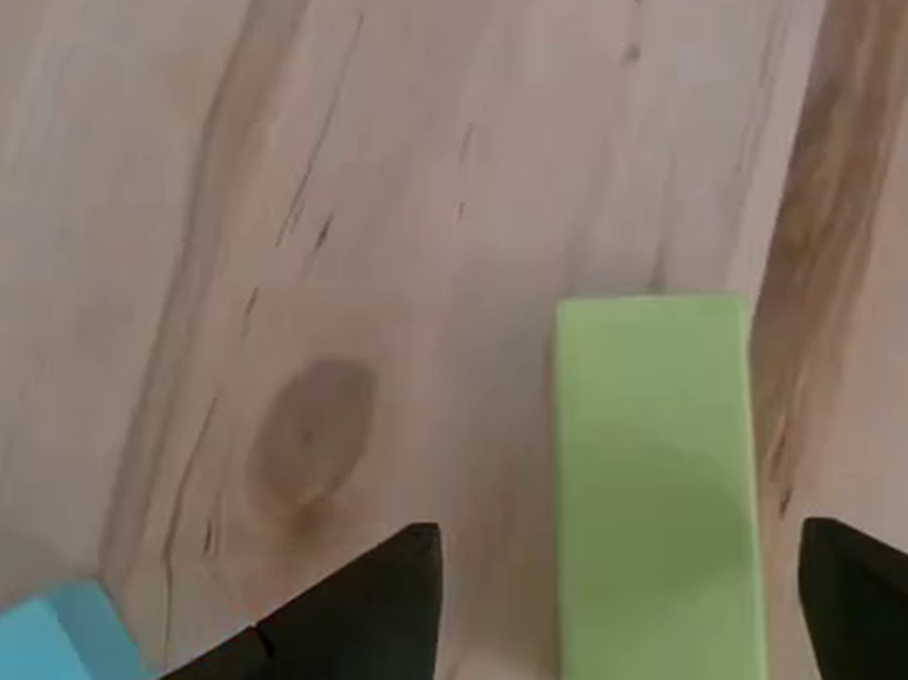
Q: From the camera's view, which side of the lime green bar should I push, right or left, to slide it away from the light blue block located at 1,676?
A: left
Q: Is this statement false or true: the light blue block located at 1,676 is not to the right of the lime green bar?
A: true
